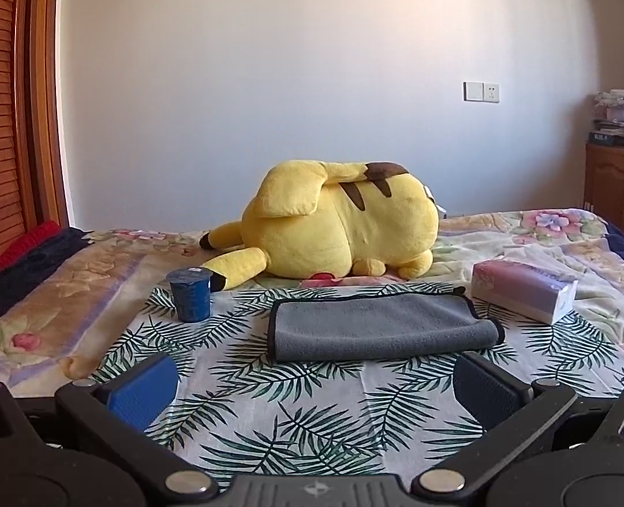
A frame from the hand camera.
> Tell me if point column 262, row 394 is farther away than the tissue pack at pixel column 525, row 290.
no
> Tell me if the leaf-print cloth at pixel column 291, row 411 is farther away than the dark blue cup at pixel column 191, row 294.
no
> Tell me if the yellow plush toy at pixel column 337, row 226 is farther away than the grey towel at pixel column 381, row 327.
yes
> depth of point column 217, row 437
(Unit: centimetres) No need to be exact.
36 cm
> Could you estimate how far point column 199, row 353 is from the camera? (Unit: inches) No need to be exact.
20 in
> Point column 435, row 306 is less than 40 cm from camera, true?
no
